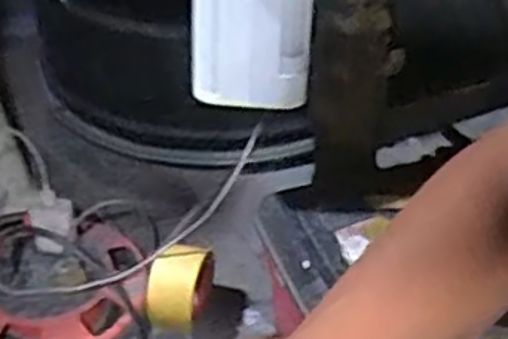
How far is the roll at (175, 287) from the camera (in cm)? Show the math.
Endpoints: (179, 244), (179, 329)
Physical size ≈ 9.7 cm
Size in the image = 329 - 244 = 85 px
Focal length ≈ 840 px
Distance = focal length · physical size / size in the image = 840 · 9.7 / 85 = 95.9 cm
